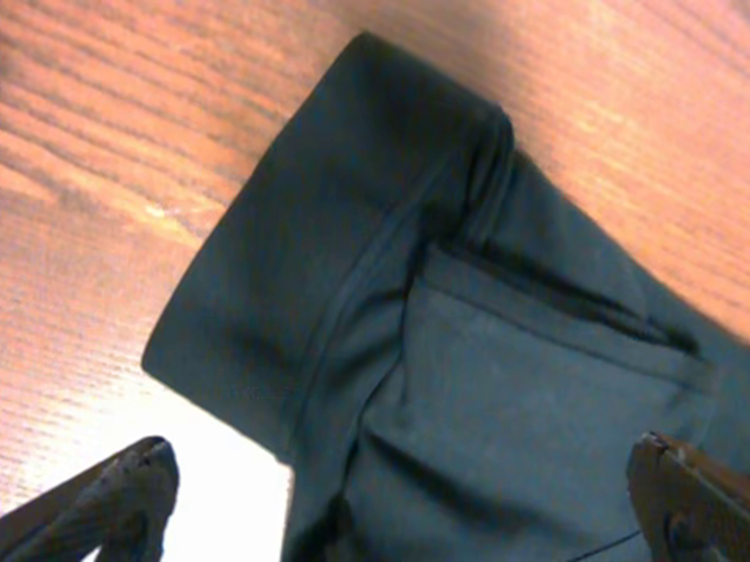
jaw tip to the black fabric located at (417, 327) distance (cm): 13.9
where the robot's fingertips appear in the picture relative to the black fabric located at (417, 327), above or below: below
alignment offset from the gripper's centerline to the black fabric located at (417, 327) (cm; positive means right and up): [0.6, -4.9]
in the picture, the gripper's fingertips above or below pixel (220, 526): above
